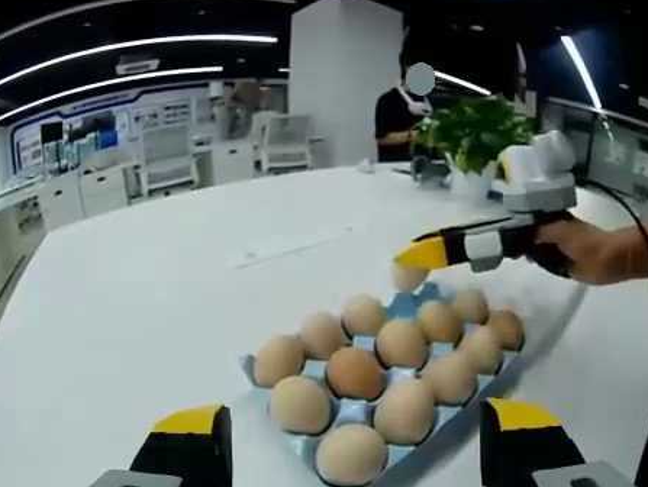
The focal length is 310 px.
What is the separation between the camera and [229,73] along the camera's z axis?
5640mm

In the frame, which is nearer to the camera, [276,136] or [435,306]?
[435,306]

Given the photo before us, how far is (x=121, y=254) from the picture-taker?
0.508 metres

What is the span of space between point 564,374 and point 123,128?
826.0 cm

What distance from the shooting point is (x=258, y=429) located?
0.678 feet

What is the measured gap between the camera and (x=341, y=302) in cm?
37.3

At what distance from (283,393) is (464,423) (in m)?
0.149

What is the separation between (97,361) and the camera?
256 mm

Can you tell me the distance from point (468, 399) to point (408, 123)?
1.614 m

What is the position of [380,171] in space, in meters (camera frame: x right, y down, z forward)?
(0.225, -0.292, 1.213)

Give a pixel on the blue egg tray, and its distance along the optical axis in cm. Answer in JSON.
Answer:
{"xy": [308, 447], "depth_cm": 16.3}

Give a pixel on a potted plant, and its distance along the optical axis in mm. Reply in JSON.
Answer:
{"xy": [474, 135], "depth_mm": 741}

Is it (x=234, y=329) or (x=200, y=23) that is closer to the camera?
(x=234, y=329)

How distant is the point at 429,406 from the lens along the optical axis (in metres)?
0.173

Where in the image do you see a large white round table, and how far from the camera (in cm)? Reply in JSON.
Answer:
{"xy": [138, 316], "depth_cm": 33.7}

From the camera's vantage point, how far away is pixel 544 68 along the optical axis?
3.447 meters

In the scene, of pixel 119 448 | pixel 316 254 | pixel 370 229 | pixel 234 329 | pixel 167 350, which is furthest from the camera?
pixel 370 229

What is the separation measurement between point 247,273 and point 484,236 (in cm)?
32.7

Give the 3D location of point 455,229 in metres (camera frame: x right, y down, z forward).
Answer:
(0.135, -0.015, 0.296)

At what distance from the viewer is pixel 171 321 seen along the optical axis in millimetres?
334
